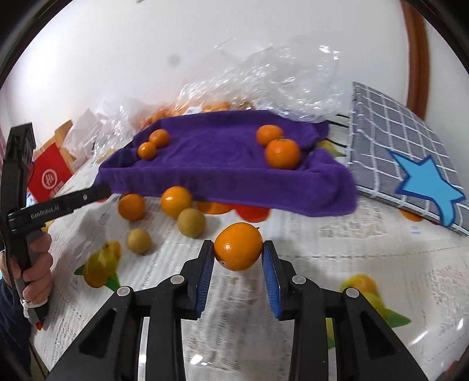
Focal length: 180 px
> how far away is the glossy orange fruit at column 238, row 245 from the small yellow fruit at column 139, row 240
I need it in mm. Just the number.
106
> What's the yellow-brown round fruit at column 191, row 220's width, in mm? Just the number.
26
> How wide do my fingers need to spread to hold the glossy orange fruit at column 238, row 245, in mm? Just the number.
32
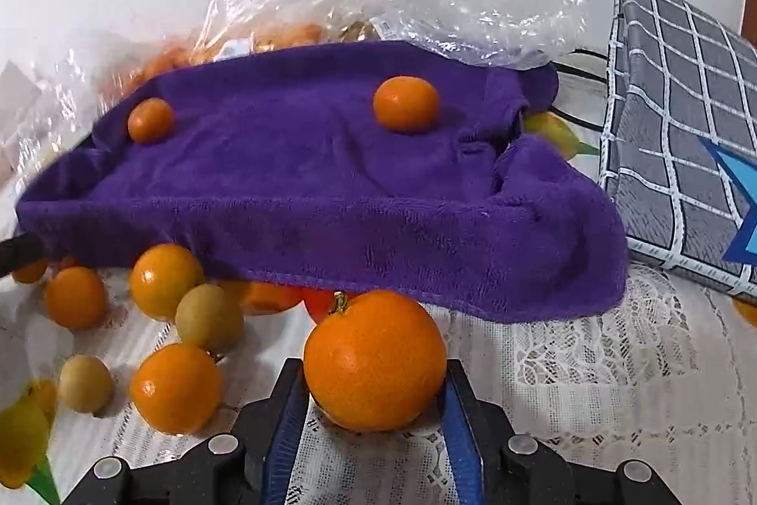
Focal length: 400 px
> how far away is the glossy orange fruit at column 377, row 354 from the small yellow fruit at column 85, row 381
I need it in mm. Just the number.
123
